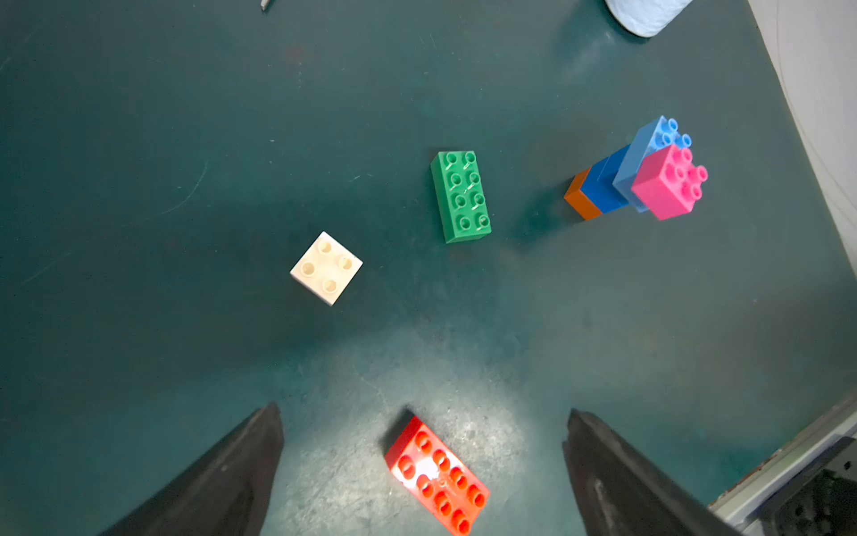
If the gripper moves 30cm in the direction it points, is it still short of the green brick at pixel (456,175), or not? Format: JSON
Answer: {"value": false}
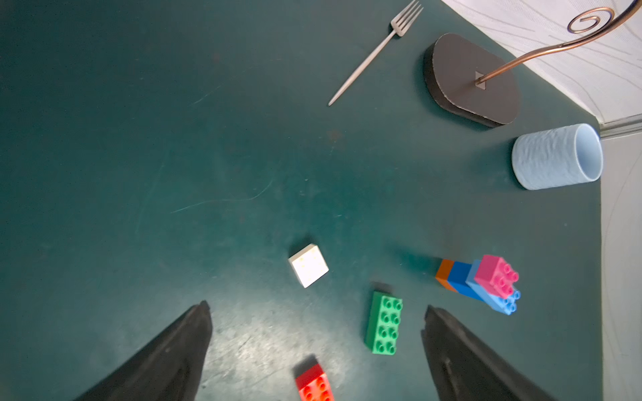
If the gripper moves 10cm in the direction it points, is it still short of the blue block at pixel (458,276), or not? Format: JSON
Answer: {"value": true}
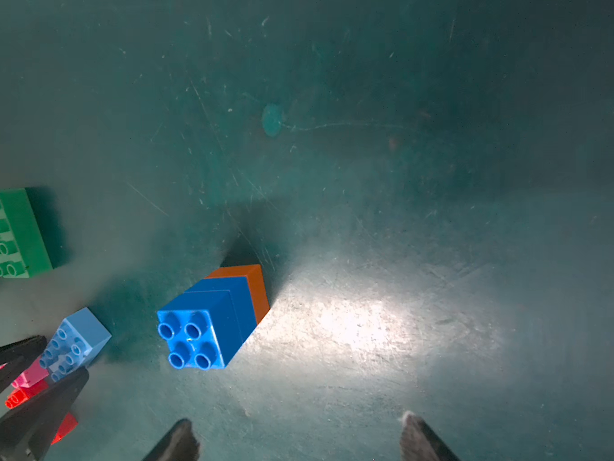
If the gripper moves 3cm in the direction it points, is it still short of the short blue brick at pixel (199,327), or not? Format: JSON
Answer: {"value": true}
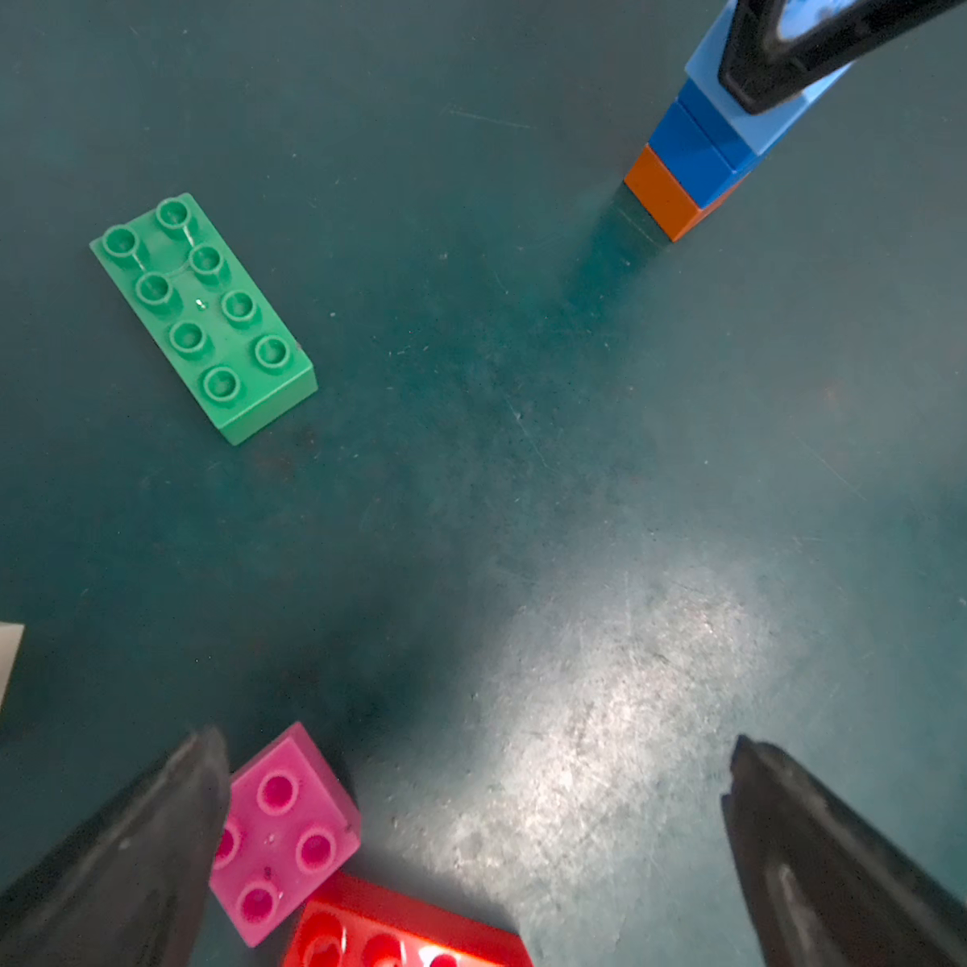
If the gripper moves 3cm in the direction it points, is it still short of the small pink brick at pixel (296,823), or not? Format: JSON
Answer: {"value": false}
